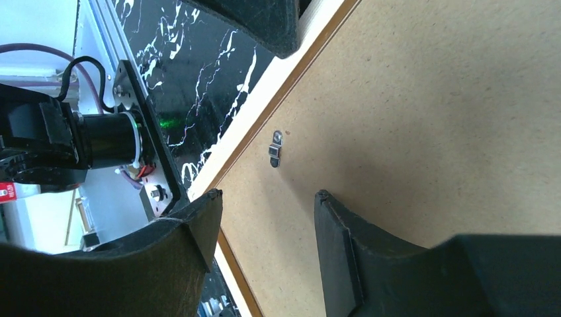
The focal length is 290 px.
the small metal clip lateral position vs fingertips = 0.5 cm to the right
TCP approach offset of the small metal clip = 3.6 cm
